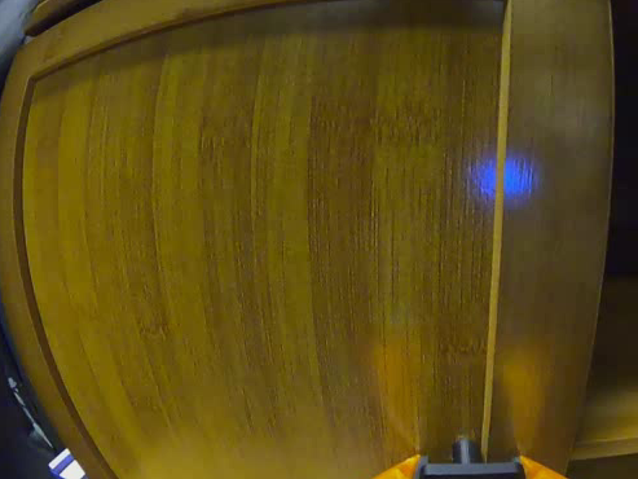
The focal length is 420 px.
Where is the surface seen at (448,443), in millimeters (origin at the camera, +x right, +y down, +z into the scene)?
(40, 81, 123)

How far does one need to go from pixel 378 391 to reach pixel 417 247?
56 millimetres

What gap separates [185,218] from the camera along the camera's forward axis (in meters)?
0.132

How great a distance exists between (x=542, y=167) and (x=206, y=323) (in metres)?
0.120

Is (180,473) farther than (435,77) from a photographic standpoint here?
Yes

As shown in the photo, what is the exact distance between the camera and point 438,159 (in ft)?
0.353

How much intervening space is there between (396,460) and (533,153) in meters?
0.128

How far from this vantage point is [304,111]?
0.115 metres

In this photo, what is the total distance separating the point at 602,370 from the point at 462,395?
0.113m

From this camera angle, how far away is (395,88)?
10.7 cm

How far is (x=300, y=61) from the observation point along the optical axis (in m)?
0.113

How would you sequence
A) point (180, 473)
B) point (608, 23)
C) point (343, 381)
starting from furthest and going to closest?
1. point (180, 473)
2. point (343, 381)
3. point (608, 23)

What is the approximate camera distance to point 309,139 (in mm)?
116

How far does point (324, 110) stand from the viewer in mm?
114

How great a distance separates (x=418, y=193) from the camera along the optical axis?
0.111m

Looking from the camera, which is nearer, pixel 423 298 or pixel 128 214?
pixel 423 298

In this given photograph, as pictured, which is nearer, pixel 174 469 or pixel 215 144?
pixel 215 144

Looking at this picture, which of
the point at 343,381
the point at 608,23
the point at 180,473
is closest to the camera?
the point at 608,23

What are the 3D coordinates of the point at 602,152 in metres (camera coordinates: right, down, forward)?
(0.076, -0.031, 0.093)

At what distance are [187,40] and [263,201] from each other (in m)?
0.071

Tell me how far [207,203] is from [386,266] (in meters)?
0.061

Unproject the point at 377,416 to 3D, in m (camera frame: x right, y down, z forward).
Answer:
(0.016, 0.067, 0.128)

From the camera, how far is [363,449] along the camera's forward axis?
0.437 ft
